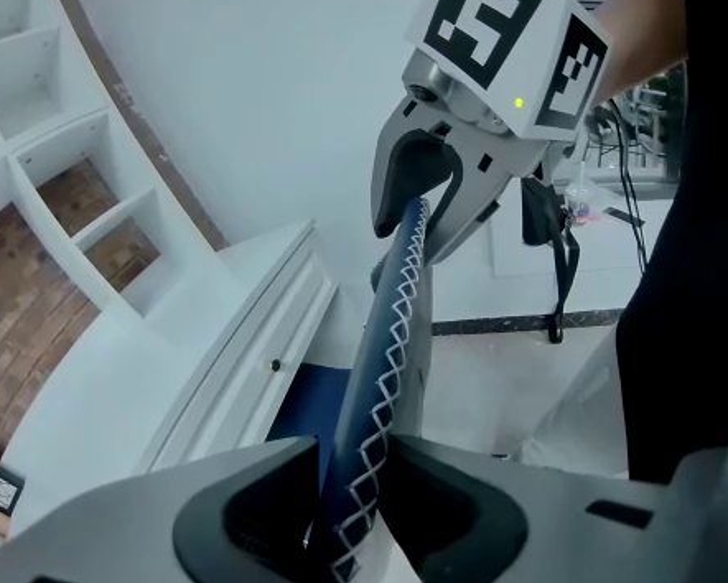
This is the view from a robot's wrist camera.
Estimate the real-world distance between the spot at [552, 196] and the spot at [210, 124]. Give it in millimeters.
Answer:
1175
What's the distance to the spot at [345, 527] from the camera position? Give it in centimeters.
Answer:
6.6
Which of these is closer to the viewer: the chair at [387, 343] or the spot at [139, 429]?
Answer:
chair at [387, 343]
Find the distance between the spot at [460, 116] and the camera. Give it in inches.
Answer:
5.0
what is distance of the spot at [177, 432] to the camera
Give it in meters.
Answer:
0.207
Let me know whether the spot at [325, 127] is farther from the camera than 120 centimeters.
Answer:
no
